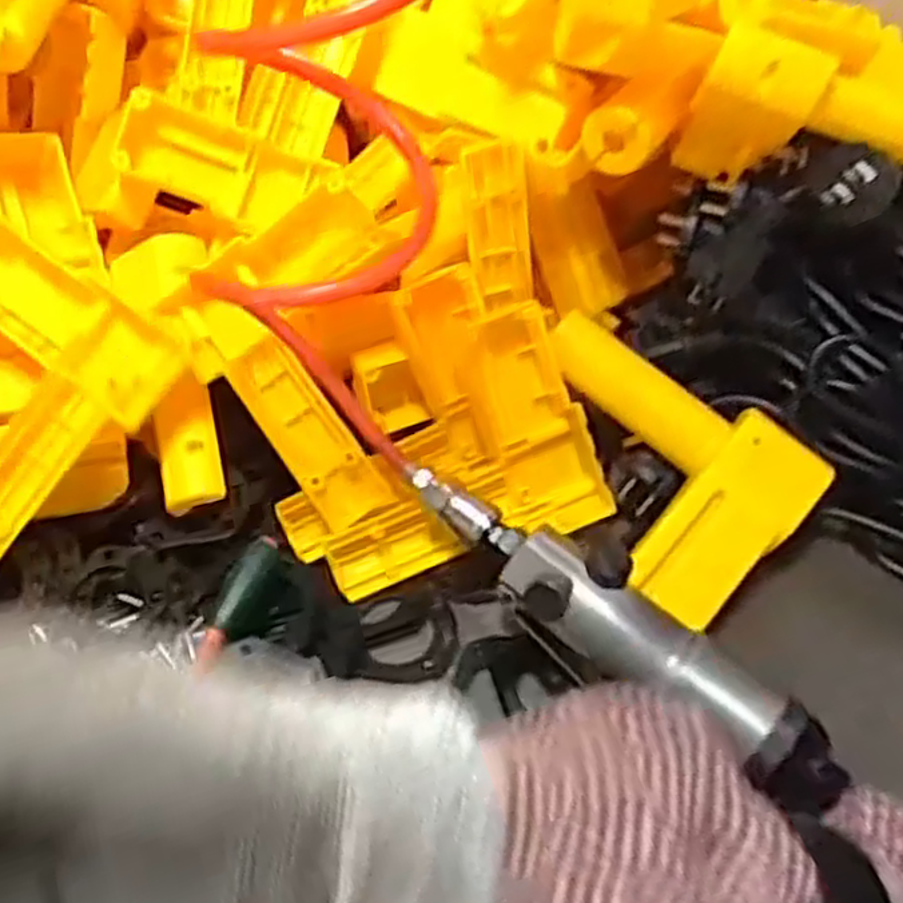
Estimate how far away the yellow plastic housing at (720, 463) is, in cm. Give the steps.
Edges: (550, 331), (801, 525)
Actual size parallel to the image plane: about 15.5 cm
Apparent size = sqrt((801 - 550)^2 + (525 - 331)^2) = 317 px
Focal length: about 940 px
Depth = focal length * actual size / apparent size = 940 * 15.5 / 317 = 46.0 cm
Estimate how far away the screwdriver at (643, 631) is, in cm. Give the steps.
Edges: (409, 481), (843, 792)
Actual size parallel to the image plane: about 23.4 cm
Apparent size = sqrt((843 - 409)^2 + (792 - 481)^2) = 534 px
Depth = focal length * actual size / apparent size = 940 * 23.4 / 534 = 41.2 cm
